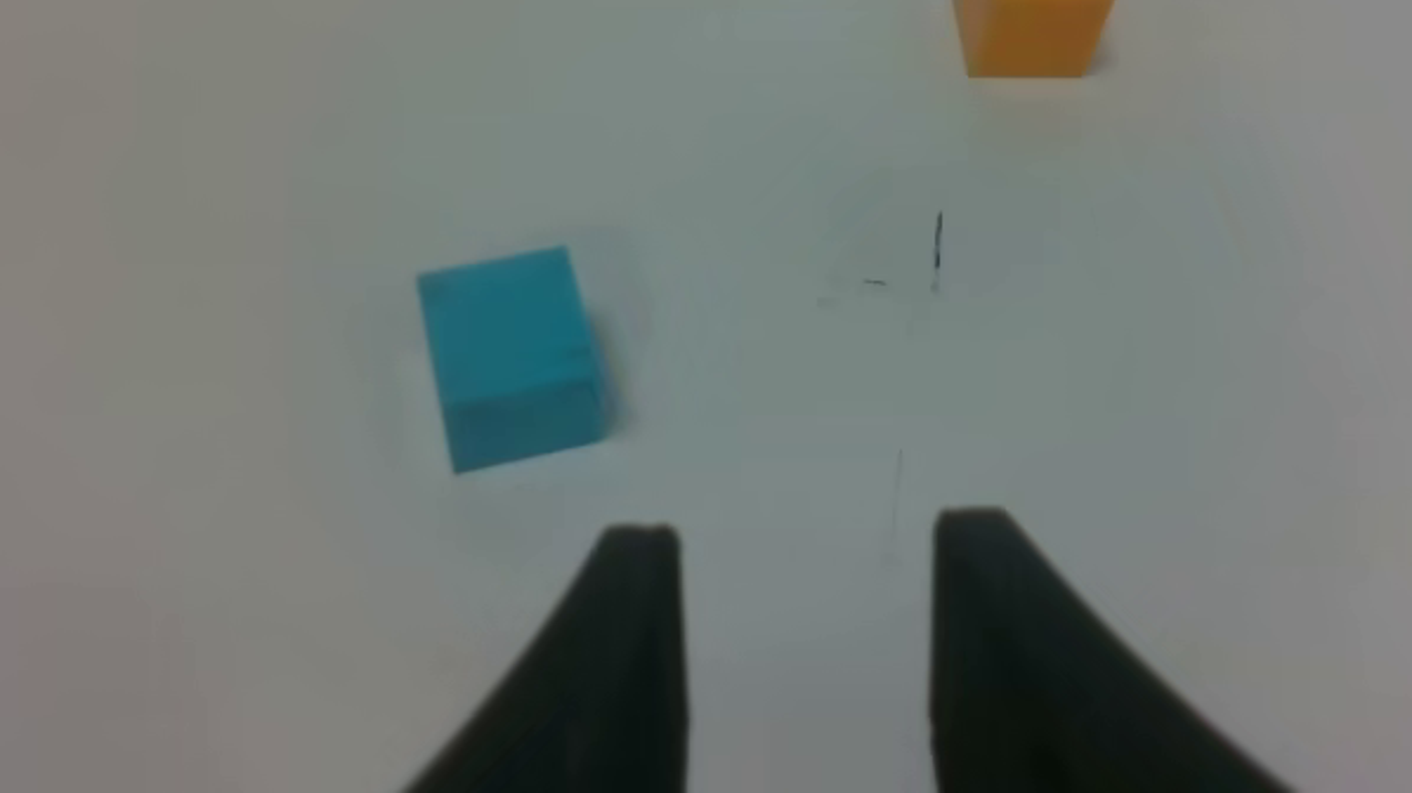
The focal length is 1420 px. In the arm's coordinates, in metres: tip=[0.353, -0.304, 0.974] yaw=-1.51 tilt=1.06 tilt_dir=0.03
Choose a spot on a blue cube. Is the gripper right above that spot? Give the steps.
Blue cube: at (511, 355)
Spot straight below the gripper: below the picture
Offset right in the picture ≈ -0.053 m
Offset up in the picture ≈ 0.148 m
Picture right, in the arm's axes = (cos(yaw), sin(yaw)) = (cos(-1.51), sin(-1.51)) = (0.061, -0.998)
Picture up, in the arm's axes = (-sin(yaw), cos(yaw)) = (0.998, 0.061)
Move = offset right × picture right + offset up × picture up = -0.053 × (0.061, -0.998) + 0.148 × (0.998, 0.061) = (0.144, 0.062) m
Target = tip + move = (0.353, -0.304) + (0.144, 0.062) = (0.497, -0.242) m
Length of the move = √(0.144² + 0.062²) = 0.157 m
Lined up (within 0.02 m)? 0.157 ≥ 0.02, so no
